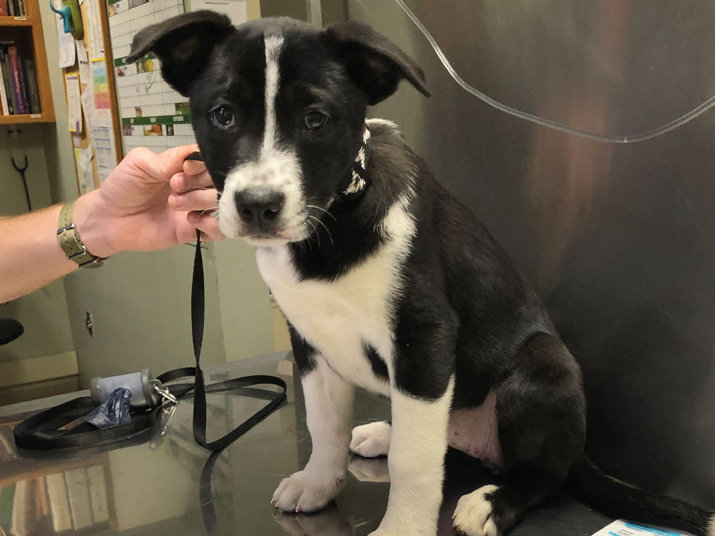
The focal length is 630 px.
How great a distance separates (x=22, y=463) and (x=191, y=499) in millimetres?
401

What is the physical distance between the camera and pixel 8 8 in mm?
3450

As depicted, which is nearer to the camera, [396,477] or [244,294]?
[396,477]

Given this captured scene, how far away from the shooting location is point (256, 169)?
766 millimetres

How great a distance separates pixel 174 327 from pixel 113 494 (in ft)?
5.43

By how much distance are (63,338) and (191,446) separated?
10.6 feet

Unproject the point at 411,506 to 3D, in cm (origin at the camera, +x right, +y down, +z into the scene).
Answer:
(8, 34, 90)

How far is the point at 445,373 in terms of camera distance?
89 cm

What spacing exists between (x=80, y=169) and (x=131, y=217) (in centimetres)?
225

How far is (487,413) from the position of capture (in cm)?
109

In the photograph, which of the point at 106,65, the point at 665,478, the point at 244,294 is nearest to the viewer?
the point at 665,478

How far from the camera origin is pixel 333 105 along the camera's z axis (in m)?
0.82

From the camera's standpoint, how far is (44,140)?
153 inches

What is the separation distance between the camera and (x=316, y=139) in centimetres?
81

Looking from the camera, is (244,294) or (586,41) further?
(244,294)

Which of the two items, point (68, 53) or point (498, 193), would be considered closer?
point (498, 193)

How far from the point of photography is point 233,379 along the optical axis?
1.62 m

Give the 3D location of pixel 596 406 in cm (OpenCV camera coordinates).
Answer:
(44, 26, 115)

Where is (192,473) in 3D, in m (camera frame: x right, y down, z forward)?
(-0.31, 0.39, 1.18)

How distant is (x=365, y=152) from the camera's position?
92cm

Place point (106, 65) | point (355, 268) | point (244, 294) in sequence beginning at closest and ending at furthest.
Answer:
point (355, 268) → point (244, 294) → point (106, 65)

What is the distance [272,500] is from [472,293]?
1.58 ft
